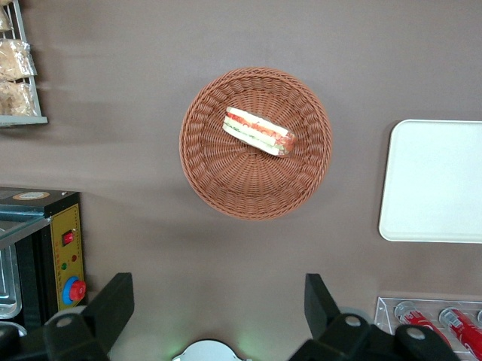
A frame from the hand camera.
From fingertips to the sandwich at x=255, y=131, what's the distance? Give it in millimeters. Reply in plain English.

Right now, the sandwich at x=255, y=131 is 381 millimeters from the gripper tips.

